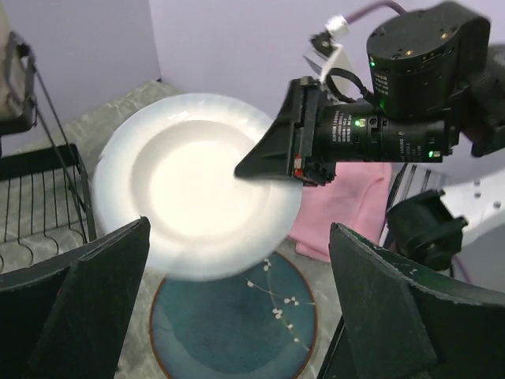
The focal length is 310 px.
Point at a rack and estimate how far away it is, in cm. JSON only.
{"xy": [46, 212], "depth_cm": 52.4}
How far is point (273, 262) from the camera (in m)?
0.46
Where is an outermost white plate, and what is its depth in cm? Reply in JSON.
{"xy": [166, 167], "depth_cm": 34.3}
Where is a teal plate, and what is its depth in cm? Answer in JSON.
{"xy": [246, 325], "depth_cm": 40.6}
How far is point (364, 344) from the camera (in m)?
0.10
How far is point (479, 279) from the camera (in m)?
0.50
